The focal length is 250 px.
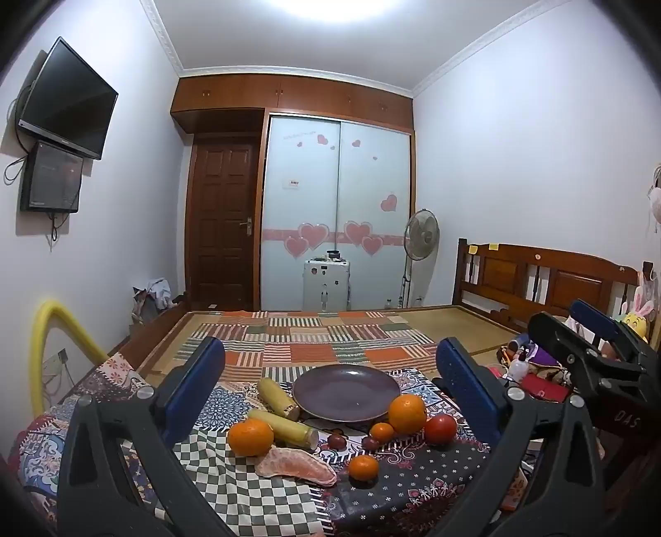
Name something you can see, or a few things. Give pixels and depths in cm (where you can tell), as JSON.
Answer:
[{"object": "red tomato", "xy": [440, 428], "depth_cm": 28.3}, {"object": "bed", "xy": [314, 343], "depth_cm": 111.0}, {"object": "purple plate", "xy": [346, 390], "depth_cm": 43.9}, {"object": "patchwork-covered worktop", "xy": [413, 488]}, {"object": "small tangerine", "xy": [381, 432], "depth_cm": 30.0}]

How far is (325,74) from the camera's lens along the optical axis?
2.057m

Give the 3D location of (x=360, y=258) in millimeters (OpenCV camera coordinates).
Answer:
(283, -78, 2432)

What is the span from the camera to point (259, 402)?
1.308ft

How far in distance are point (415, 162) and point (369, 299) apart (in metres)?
1.502

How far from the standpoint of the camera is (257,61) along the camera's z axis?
5.939 feet

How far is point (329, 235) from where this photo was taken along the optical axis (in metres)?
2.354

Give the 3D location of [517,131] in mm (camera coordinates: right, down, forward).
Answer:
(1186, -859, 1118)

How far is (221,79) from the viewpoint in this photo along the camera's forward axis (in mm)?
1863

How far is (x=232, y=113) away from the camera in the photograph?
6.719ft

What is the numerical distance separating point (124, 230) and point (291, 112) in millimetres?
1794

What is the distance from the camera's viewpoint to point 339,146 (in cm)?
226.3

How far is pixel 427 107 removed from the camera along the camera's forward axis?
207.0cm

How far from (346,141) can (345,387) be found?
2333mm

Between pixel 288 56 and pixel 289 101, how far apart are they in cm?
48.9

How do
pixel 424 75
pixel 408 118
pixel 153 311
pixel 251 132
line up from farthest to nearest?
pixel 251 132, pixel 408 118, pixel 424 75, pixel 153 311

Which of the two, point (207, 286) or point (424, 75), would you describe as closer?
point (424, 75)

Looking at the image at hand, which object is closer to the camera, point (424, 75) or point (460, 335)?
point (460, 335)
